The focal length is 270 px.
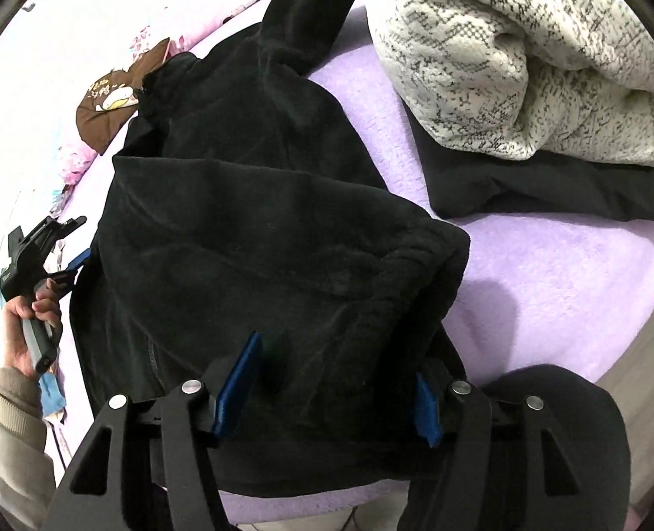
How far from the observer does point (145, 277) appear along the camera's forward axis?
0.170 m

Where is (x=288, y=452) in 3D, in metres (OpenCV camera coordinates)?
(-0.019, 0.091, 0.107)

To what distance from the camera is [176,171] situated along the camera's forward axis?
0.539 feet

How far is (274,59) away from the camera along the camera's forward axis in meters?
0.207

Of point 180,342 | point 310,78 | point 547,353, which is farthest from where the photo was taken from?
point 310,78

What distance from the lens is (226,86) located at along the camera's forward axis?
0.816 feet

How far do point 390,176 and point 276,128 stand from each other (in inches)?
4.03

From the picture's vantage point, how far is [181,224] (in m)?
0.164

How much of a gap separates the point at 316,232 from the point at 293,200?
2.1 cm

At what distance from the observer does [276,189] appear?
5.64 inches

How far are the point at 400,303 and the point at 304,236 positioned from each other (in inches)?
2.59

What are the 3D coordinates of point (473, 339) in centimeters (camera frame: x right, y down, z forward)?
(8.3, 4.1, 13.1)

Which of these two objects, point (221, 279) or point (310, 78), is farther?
point (310, 78)

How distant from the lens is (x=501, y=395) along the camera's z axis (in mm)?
107

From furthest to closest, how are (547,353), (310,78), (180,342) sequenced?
(310,78) → (180,342) → (547,353)

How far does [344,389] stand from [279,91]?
22.9 cm

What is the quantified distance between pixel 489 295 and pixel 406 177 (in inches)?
3.63

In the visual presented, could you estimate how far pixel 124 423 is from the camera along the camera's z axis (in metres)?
0.046

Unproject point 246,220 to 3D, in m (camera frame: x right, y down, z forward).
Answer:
(-0.046, -0.026, 0.150)

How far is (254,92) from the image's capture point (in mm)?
222

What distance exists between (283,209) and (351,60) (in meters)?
0.203

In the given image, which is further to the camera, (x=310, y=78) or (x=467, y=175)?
(x=310, y=78)

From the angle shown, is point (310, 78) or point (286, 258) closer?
point (286, 258)
